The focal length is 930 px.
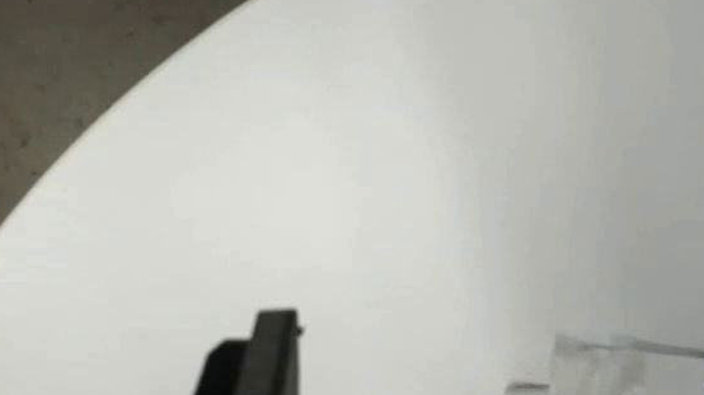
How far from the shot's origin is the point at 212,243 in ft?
1.304

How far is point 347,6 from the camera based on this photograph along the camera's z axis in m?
0.379

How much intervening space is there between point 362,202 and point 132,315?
0.374ft

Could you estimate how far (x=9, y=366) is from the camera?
42.1 cm

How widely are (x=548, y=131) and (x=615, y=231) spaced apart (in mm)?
47

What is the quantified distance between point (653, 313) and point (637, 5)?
119mm

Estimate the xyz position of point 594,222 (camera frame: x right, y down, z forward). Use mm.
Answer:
(95, 10, 365)

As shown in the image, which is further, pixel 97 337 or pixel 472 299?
pixel 97 337

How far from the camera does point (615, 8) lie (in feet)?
1.174

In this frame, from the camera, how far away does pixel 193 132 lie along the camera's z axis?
1.299ft

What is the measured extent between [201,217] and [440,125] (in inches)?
4.28

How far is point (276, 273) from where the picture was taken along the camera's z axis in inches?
15.47

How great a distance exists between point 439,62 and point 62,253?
0.602ft

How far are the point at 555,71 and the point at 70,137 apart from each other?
0.958m

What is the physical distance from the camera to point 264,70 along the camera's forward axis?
0.388m

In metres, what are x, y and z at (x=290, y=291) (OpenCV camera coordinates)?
(-0.026, 0.040, 0.392)

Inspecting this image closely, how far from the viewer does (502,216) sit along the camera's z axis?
37.2cm

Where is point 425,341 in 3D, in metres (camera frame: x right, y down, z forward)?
(0.030, 0.059, 0.382)

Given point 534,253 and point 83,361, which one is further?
point 83,361

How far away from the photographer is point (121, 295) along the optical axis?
40.7 cm
